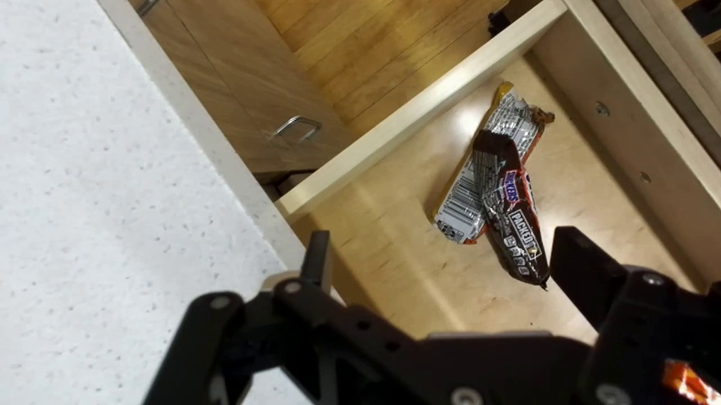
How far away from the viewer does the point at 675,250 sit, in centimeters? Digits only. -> 31.5
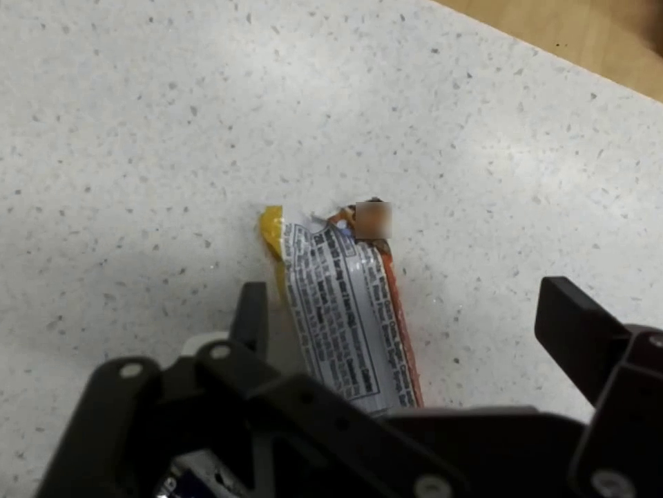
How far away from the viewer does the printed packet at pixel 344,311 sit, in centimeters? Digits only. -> 17.8
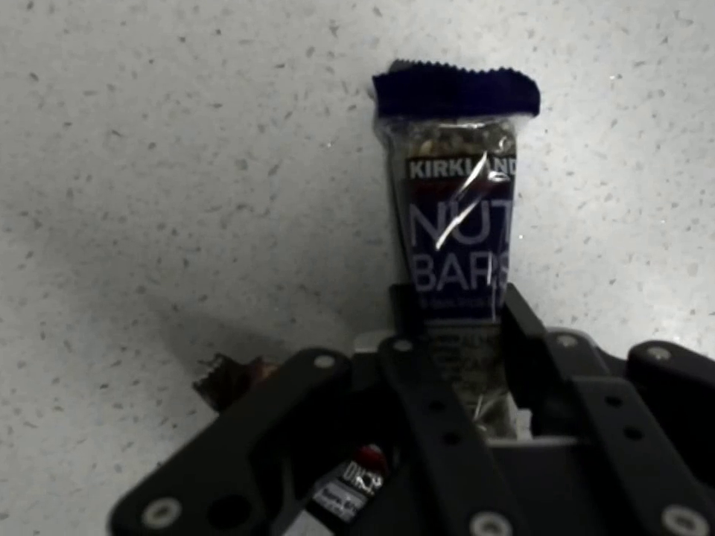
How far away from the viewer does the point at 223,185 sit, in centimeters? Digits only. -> 16.9
